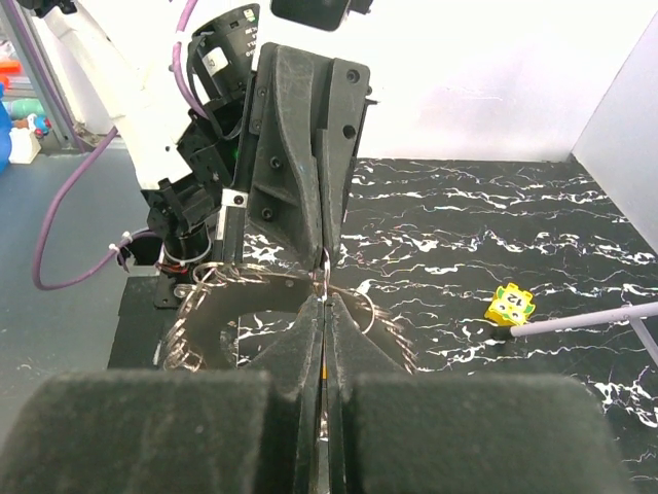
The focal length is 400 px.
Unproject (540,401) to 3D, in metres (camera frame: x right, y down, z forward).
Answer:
(0.017, 0.012, 0.032)

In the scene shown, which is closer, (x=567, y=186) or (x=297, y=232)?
(x=297, y=232)

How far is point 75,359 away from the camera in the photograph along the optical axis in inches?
18.61

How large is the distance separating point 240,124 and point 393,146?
55.4cm

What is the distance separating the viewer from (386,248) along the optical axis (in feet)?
2.102

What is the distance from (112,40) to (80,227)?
1.096ft

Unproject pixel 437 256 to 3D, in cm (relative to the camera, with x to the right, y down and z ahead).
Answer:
(17.1, 0.9, 63.8)

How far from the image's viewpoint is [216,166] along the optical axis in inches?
13.66

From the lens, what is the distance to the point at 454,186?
30.15 inches

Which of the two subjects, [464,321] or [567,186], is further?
[567,186]

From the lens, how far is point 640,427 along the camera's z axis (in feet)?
1.572

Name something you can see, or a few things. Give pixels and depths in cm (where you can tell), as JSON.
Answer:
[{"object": "yellow cube", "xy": [511, 305], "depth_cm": 56.3}, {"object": "keyring", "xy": [186, 324]}]

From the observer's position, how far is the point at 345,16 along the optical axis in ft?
0.718

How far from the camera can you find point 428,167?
31.48 inches

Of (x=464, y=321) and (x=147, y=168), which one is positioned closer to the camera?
(x=147, y=168)

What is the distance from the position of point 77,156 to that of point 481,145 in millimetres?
803

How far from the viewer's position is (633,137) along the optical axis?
744 millimetres

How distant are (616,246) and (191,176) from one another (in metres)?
0.701
